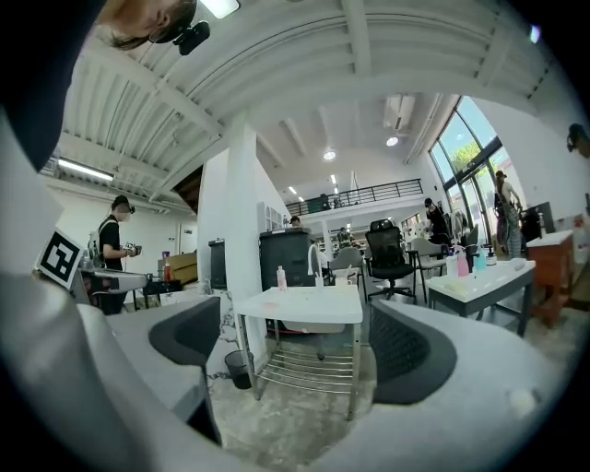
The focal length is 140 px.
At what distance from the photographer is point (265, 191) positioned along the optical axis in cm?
313.6

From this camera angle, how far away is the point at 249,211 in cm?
127.5

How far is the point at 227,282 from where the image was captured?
44.08 inches

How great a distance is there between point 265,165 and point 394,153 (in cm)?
611.3

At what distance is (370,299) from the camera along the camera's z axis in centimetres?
171.4

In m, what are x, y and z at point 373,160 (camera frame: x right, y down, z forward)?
(3.610, -3.309, 5.345)

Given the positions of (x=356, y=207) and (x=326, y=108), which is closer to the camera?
(x=326, y=108)

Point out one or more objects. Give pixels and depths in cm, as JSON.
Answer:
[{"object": "white table", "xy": [304, 301], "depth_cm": 74.3}]

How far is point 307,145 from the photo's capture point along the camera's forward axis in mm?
5652

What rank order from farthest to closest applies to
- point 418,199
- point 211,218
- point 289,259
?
point 418,199 → point 211,218 → point 289,259

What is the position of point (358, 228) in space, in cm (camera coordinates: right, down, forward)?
(300.4, -28.6, 614.0)

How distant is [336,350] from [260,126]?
240.9 centimetres

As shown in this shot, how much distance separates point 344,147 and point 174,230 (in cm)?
722.8

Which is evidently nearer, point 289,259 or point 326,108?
point 289,259

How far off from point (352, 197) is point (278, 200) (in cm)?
384.5

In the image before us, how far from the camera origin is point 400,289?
1.510 meters

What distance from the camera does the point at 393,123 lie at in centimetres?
335.5

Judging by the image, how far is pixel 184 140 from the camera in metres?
1.556
